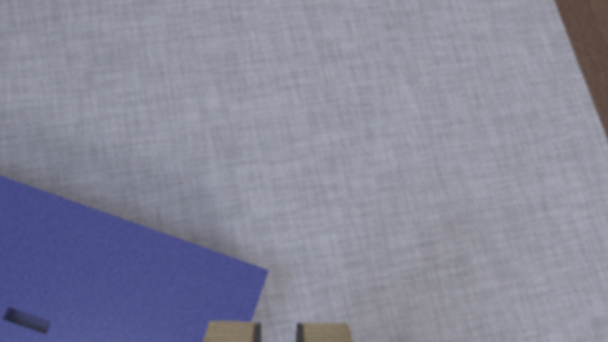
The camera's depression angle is 69 degrees.
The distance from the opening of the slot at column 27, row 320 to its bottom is 1cm.
